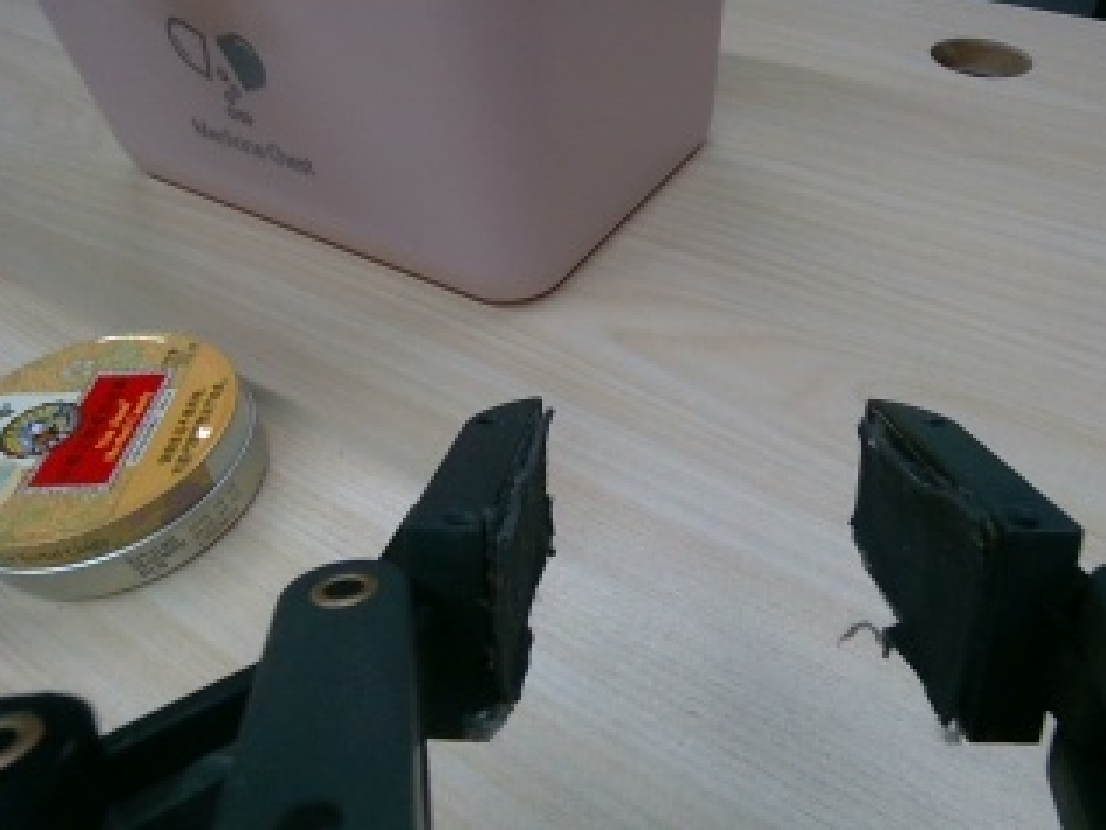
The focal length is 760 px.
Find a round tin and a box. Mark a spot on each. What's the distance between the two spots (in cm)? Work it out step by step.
Round tin: pixel (92, 471), depth ≈ 17.3 cm
Box: pixel (449, 127), depth ≈ 20.1 cm
Offset in the image plane ≈ 11.6 cm
Depth offset = 20.1 − 17.3 = 2.8 cm
Straight-line distance = √(offset in the image plane² + depth offset²) = √(11.6² + 2.8²) = 11.9 cm
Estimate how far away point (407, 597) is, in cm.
6.8
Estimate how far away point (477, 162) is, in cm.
20.8
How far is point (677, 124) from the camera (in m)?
0.286
